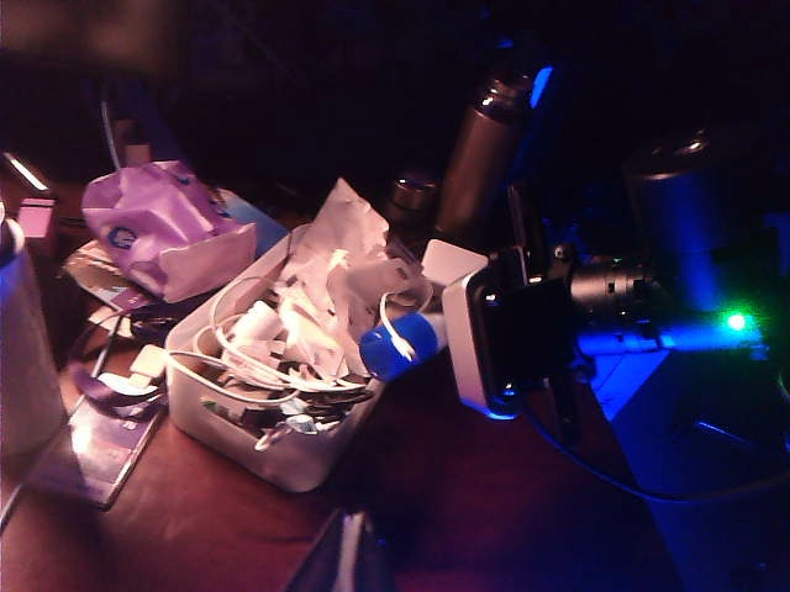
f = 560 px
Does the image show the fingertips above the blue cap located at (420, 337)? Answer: no
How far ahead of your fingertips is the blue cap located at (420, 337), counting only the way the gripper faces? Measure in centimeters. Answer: approx. 24.6 cm
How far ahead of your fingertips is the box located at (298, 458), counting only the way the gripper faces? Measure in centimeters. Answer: approx. 23.7 cm
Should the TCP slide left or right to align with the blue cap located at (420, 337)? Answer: right
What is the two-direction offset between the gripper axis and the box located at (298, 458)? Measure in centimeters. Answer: 7.2 cm to the left and 22.3 cm down
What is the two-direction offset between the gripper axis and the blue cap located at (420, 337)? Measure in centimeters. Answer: 1.7 cm to the right and 12.3 cm down
